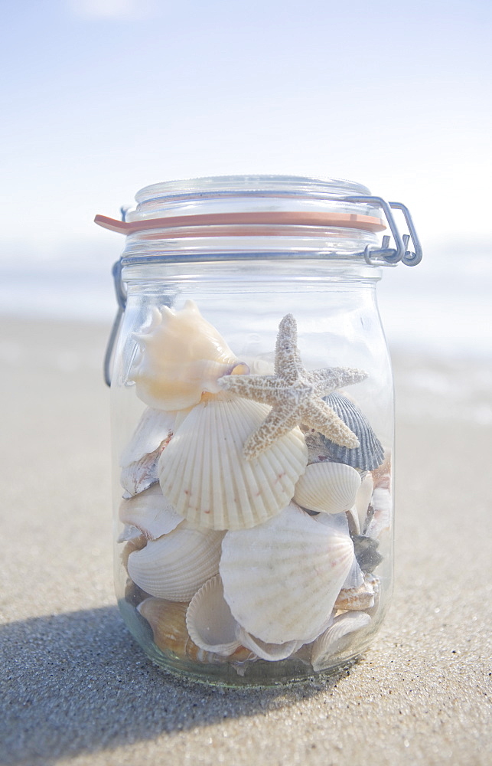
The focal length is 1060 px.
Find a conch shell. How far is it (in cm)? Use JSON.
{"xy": [180, 358], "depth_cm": 36.5}
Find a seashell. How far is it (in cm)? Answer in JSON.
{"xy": [226, 469], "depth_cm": 34.9}
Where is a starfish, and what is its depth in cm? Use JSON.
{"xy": [293, 395], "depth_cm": 34.7}
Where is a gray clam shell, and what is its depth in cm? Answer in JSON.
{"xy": [361, 432], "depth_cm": 37.2}
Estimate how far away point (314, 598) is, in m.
0.35
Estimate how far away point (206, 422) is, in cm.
35.6
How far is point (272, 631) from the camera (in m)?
0.35
